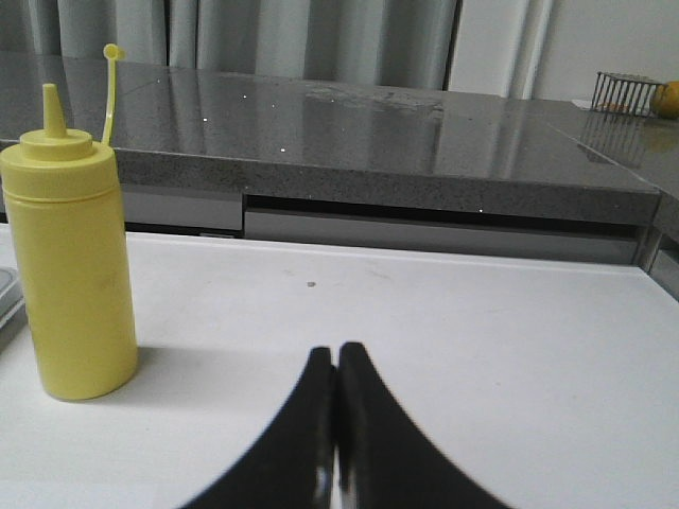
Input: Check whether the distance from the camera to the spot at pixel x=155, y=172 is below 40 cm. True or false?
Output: False.
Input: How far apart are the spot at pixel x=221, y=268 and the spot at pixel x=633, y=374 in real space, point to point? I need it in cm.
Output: 38.3
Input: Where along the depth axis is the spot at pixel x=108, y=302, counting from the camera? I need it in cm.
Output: 33.0
